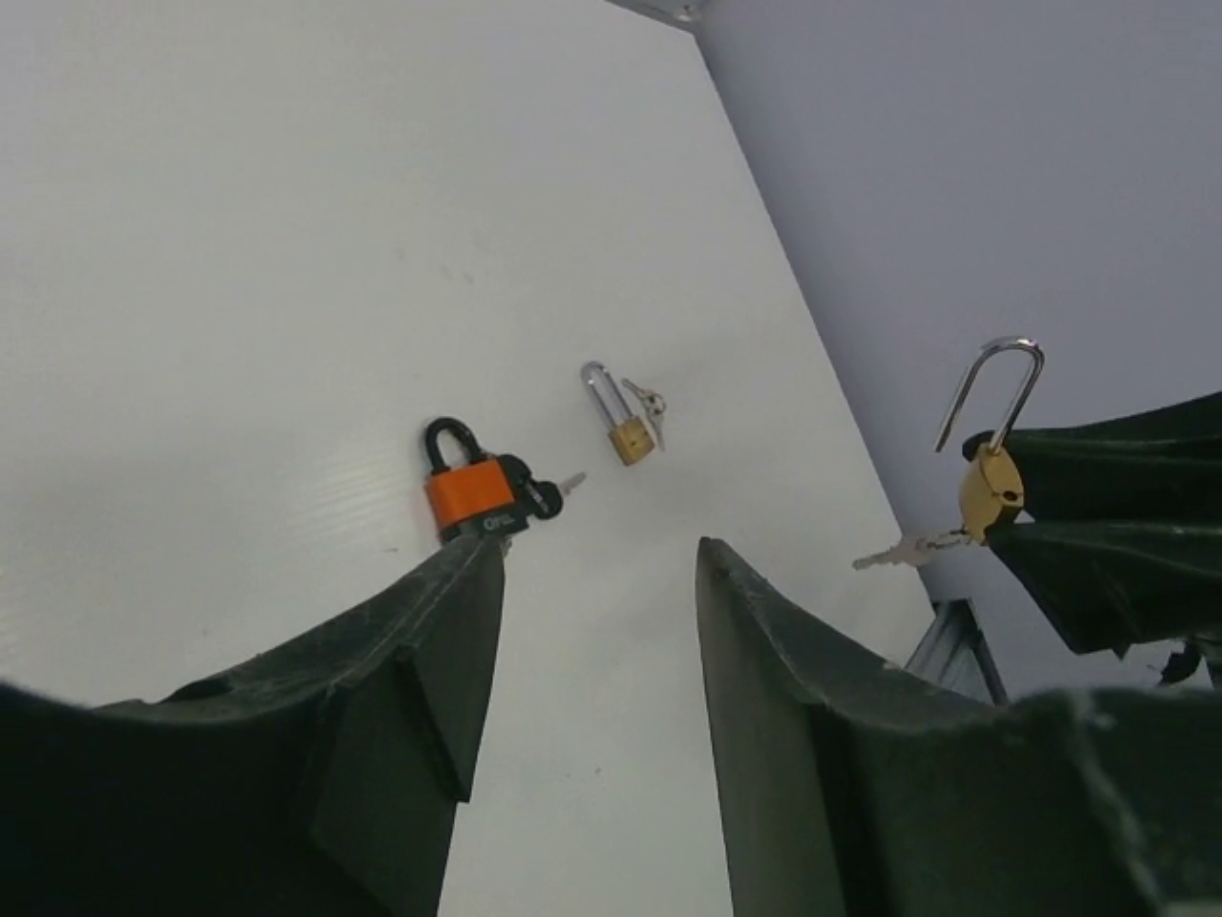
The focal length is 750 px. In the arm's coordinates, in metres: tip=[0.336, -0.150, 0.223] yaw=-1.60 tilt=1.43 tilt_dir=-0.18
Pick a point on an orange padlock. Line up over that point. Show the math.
Orange padlock: at (472, 497)
Spot straight below the gripper: (203, 684)
Error right in the picture ~ 0.098 m
Error up in the picture ~ 0.106 m
Picture right, in the arm's axes = (cos(yaw), sin(yaw)) = (cos(-1.60), sin(-1.60)) = (-0.029, -1.000)
Picture up, in the arm's axes = (-sin(yaw), cos(yaw)) = (1.000, -0.029)
Move = error right * picture right + error up * picture up = 0.098 * (-0.029, -1.000) + 0.106 * (1.000, -0.029) = (0.103, -0.101) m
Target = tip + move = (0.336, -0.150) + (0.103, -0.101) = (0.439, -0.251) m
Length of the move = sqrt(0.103**2 + (-0.101)**2) = 0.144 m
Lined up to begin with (within 0.02 m)? 0.144 >= 0.02, so no
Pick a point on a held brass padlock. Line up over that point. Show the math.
Held brass padlock: at (988, 488)
Spot straight below the gripper: (203, 684)
Error right in the picture ~ 0.168 m
Error up in the picture ~ 0.064 m
Picture right, in the arm's axes = (cos(yaw), sin(yaw)) = (cos(-1.60), sin(-1.60)) = (-0.029, -1.000)
Picture up, in the arm's axes = (-sin(yaw), cos(yaw)) = (1.000, -0.029)
Move = error right * picture right + error up * picture up = 0.168 * (-0.029, -1.000) + 0.064 * (1.000, -0.029) = (0.059, -0.170) m
Target = tip + move = (0.336, -0.150) + (0.059, -0.170) = (0.395, -0.320) m
Length of the move = sqrt(0.059**2 + (-0.170)**2) = 0.180 m
Lined up to begin with (within 0.02 m)? 0.180 >= 0.02, so no
